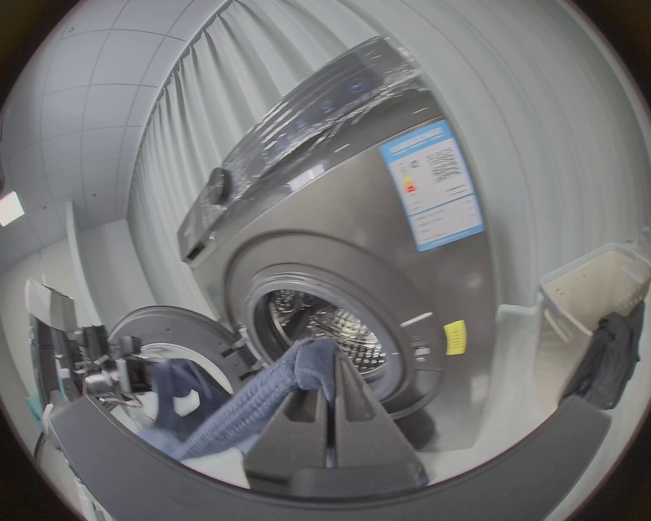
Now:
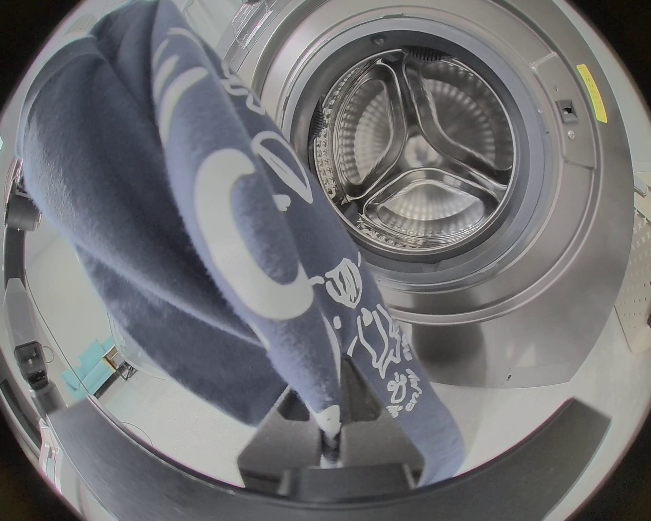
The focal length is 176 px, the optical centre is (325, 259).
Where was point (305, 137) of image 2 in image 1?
[264, 308]
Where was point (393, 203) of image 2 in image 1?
[337, 314]
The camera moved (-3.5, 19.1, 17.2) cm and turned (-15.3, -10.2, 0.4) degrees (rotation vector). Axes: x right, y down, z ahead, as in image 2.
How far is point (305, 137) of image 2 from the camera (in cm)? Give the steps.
In image 1: (264, 308)
Lens distortion: too large to triangulate
Estimated depth ≈ 23.4 cm
